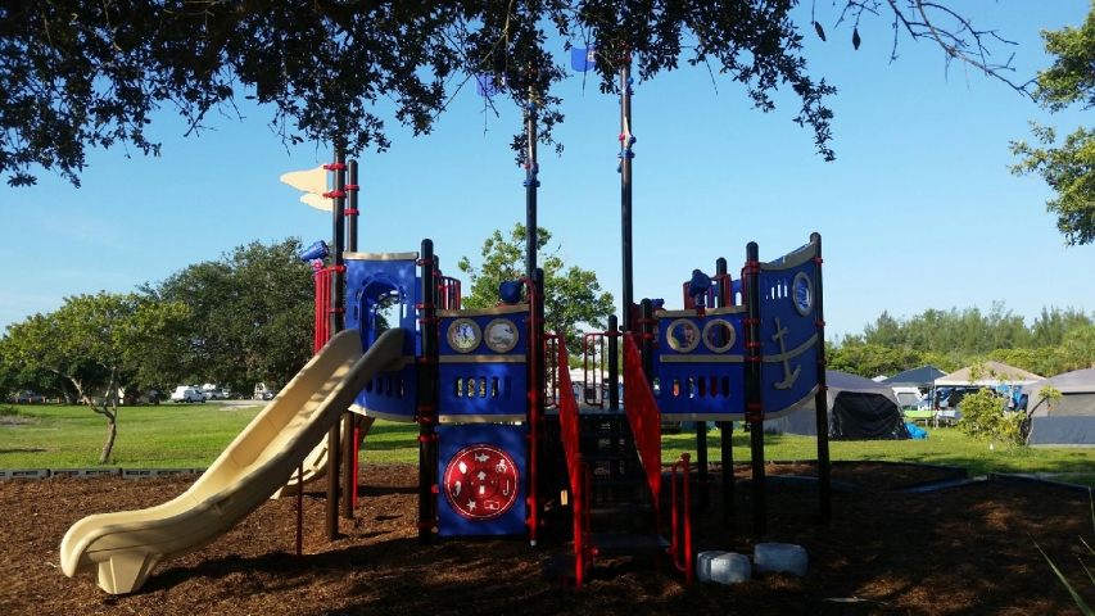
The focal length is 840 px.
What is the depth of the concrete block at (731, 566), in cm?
657.8
